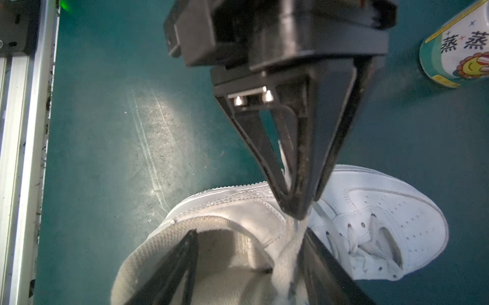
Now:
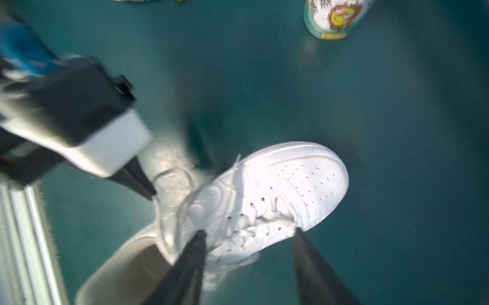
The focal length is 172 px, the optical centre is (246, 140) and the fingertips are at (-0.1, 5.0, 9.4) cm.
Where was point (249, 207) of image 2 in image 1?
[347, 229]
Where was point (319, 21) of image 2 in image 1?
[445, 61]
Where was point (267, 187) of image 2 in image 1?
[368, 213]
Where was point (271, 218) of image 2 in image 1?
[373, 252]
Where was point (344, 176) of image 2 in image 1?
[446, 234]
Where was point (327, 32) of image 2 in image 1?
[444, 75]
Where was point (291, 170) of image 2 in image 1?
[393, 203]
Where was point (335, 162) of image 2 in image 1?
[439, 214]
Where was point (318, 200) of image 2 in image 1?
[420, 249]
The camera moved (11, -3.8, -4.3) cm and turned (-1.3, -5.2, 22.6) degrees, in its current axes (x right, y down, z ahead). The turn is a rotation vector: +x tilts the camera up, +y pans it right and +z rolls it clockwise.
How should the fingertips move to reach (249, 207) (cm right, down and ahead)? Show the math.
Same point in image 1: (347, 229)
Lens distortion: small
With the camera's turn undone = (347, 229) rotated by (1.3, 5.2, -22.6) degrees = (396, 179)
Disparity in x = 396 - 249 = 147 px
Pixels from centre = 396 - 246 = 150 px
Depth = (focal length * move right - pixels from centre * move ahead) / disparity = (172 * 11 - 150 * (-4.3)) / 147 = (1892 - (-645)) / 147 = 2537 / 147 = 17.3 cm
Right of the camera ≈ 0.3 cm
Down from the camera ≈ 6.4 cm
Offset = (right, down, depth) - fingertips = (0.3, 6.4, 17.3) - (-0.1, 5.0, 9.4) = (0.4, 1.4, 7.9) cm
Between the fingers? no
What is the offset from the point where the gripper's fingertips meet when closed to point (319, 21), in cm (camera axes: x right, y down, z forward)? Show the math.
Same point in image 1: (445, 61)
Lens distortion: small
With the camera's turn undone = (445, 61) rotated by (1.3, 5.2, -22.6) degrees = (434, -36)
Disparity in x = 434 - 319 = 115 px
Pixels from centre = 434 - 246 = 188 px
Depth = (focal length * move right - pixels from centre * move ahead) / disparity = (172 * 11 - 188 * (-4.3)) / 115 = (1892 - (-808.4)) / 115 = 2700.4 / 115 = 23.5 cm
Right of the camera ≈ 9.9 cm
Down from the camera ≈ -15.2 cm
Offset = (right, down, depth) - fingertips = (9.9, -15.2, 23.5) - (-0.1, 5.0, 9.4) = (10.0, -20.2, 14.1) cm
Between the fingers? no
